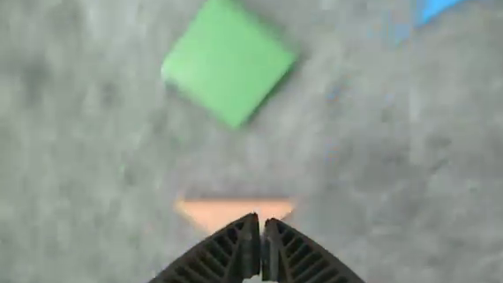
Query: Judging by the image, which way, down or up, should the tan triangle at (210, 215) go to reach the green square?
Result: up
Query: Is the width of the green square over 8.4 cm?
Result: no
